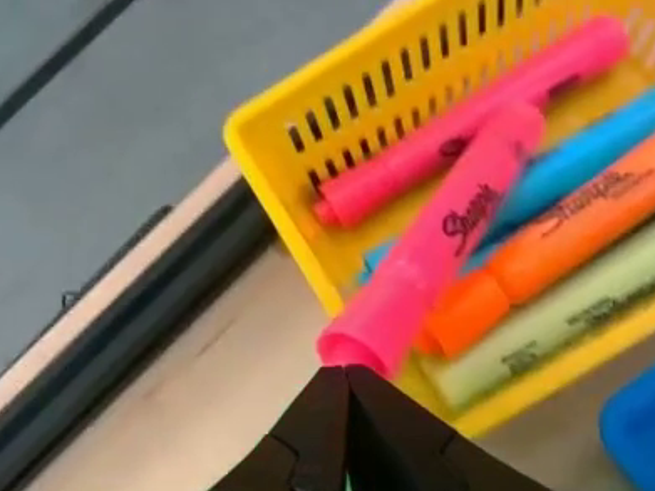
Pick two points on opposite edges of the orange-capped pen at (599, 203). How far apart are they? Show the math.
Actual size ≈ 1.7 cm
Edges: (586, 185), (622, 235)
Apparent size = √((622 − 586)² + (235 − 185)²) = 62 px
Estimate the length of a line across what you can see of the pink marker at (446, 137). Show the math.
Actual size ≈ 11.6 cm
Edges: (319, 216), (623, 29)
Apparent size = √((623 − 319)² + (216 − 29)²) = 357 px
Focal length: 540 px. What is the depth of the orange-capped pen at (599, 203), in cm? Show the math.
Depth = focal length × actual size / apparent size = 540 × 1.7 / 62 = 14.8 cm
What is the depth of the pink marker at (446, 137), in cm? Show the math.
Depth = focal length × actual size / apparent size = 540 × 11.6 / 357 = 17.5 cm
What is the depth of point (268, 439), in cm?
7.4
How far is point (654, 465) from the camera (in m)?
0.150
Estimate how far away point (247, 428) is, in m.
0.188
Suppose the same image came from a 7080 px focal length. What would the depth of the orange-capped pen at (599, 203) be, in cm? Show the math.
Depth = focal length × actual size / apparent size = 7080 × 1.7 / 62 = 194.1 cm
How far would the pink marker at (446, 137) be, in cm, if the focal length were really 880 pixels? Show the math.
Depth = focal length × actual size / apparent size = 880 × 11.6 / 357 = 28.6 cm
